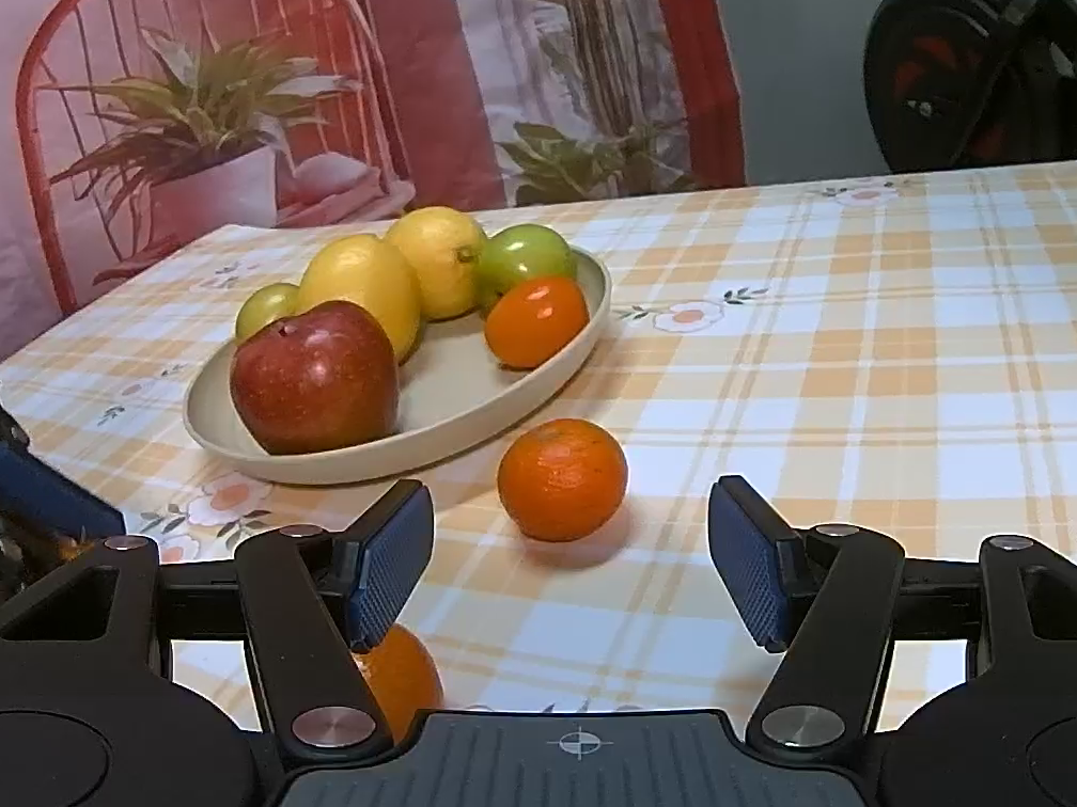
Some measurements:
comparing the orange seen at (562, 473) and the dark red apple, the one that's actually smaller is the orange.
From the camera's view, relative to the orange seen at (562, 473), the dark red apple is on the left.
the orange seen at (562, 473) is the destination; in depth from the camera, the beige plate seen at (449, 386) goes closer
